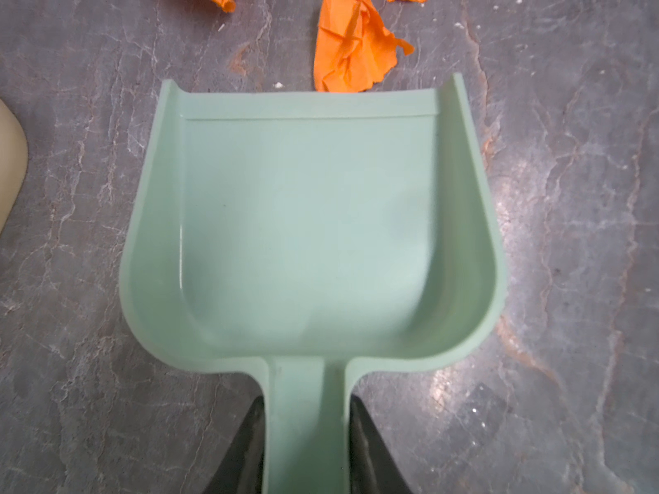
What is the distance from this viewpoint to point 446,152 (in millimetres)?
137

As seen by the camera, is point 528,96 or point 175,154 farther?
point 528,96

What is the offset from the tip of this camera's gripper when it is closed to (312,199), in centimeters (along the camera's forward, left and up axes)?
(4.0, 0.1, 7.3)

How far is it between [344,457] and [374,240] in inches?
3.14

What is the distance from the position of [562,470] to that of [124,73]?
0.31 metres

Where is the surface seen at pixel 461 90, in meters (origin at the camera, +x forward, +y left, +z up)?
(0.136, -0.061, 0.069)

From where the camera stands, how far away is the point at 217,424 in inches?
5.50

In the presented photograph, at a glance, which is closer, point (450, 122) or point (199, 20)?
point (450, 122)

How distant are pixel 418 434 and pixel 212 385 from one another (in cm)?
10.7

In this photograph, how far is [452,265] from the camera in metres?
0.12

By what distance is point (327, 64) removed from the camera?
0.16 metres

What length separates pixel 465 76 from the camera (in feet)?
0.52

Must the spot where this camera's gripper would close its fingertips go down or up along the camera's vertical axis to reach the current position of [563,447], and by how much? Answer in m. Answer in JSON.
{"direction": "down", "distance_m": 0.035}

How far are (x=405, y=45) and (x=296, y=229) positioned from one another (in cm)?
11.8

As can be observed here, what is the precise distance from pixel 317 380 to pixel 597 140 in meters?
0.18

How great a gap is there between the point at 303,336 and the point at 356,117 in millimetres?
104

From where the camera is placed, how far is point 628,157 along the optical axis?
152mm

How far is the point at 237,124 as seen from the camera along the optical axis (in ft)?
0.46

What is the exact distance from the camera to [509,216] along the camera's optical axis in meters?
0.15

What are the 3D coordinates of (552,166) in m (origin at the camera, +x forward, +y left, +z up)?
(0.153, -0.115, 0.039)

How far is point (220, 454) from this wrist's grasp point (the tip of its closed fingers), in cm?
8.3

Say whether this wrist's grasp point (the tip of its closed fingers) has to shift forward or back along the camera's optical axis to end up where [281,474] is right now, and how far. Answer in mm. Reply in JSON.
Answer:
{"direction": "back", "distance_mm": 17}

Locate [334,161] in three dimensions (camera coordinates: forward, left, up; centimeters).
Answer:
(13.7, -0.2, 3.9)

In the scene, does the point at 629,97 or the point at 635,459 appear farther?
the point at 629,97

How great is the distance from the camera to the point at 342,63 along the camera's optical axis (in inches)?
6.20
